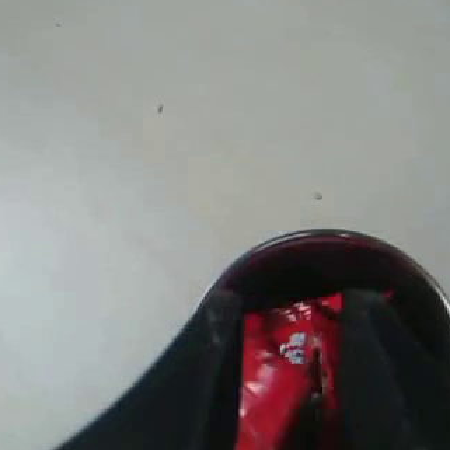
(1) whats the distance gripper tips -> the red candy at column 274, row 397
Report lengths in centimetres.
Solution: 3.3 cm
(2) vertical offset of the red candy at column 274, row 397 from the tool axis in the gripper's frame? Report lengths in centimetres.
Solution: down by 2.7 cm
